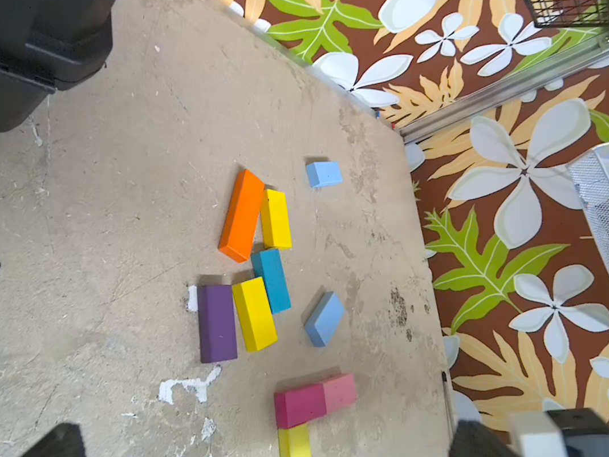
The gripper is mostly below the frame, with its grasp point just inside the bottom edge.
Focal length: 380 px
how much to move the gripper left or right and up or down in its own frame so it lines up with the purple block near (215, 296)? 0.051m left and 0.110m down
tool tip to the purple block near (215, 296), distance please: 0.240m
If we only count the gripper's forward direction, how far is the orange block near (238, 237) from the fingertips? 0.262m
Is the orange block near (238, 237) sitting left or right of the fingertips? left
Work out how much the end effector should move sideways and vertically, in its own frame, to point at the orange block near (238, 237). 0.035m left and 0.085m down
